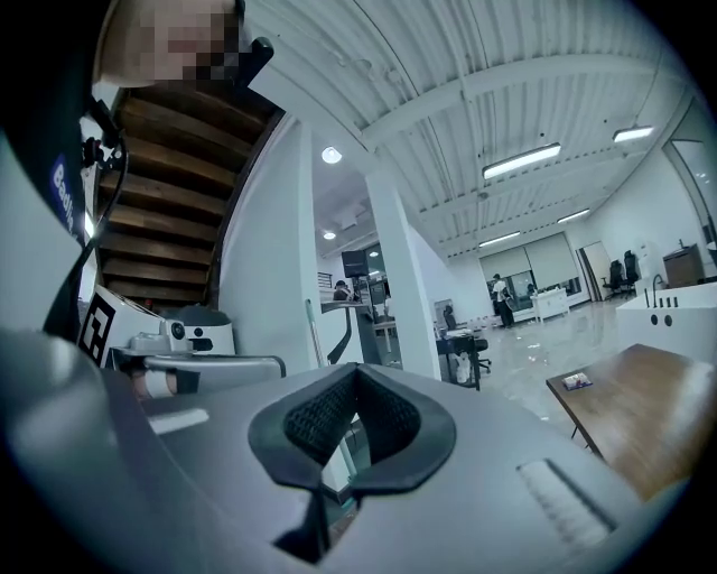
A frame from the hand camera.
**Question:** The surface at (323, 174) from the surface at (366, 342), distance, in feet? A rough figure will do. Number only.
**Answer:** 17

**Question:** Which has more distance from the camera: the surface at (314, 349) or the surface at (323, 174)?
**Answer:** surface at (323, 174)

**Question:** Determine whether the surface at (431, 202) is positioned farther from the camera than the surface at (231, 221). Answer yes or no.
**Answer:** yes

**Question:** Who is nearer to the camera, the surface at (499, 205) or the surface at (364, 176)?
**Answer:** surface at (364, 176)

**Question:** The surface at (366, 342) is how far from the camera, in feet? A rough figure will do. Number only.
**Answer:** 4

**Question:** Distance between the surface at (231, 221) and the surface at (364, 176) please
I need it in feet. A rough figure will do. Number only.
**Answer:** 5

